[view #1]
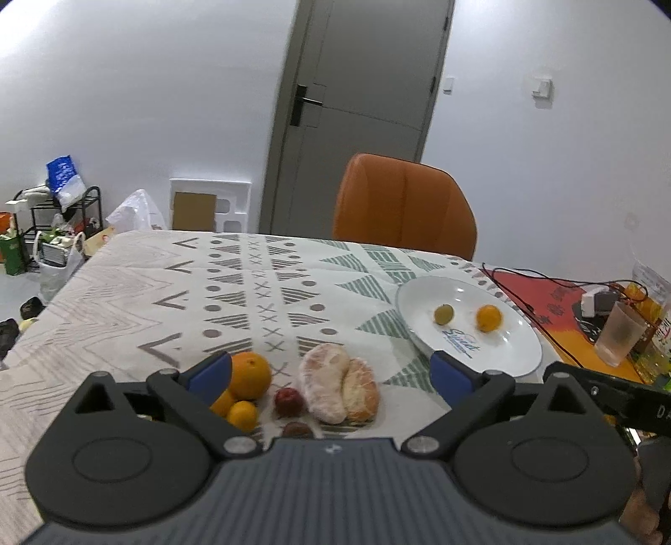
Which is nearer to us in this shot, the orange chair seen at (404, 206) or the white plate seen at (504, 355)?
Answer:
white plate
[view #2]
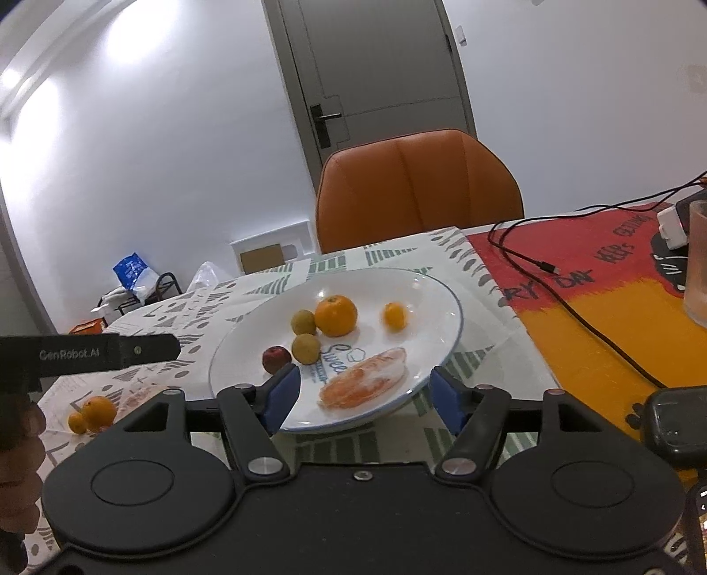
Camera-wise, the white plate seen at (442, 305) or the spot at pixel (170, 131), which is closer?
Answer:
white plate seen at (442, 305)
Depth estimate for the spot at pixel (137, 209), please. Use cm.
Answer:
159.9
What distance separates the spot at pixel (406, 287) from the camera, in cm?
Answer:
29.8
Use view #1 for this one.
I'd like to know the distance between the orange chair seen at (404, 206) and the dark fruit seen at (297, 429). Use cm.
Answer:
76.6
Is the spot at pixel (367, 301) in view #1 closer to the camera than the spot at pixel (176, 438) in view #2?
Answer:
nope
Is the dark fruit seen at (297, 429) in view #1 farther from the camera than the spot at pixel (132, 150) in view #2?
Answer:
nope
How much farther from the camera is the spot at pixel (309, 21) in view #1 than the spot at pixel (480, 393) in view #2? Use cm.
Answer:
111.9
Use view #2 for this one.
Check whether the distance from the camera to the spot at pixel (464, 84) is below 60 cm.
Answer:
nope
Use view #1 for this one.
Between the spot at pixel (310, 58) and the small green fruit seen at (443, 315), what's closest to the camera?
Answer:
small green fruit seen at (443, 315)
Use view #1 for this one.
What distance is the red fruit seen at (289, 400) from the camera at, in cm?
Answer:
23.2
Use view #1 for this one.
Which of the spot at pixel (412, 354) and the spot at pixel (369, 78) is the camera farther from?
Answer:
spot at pixel (369, 78)
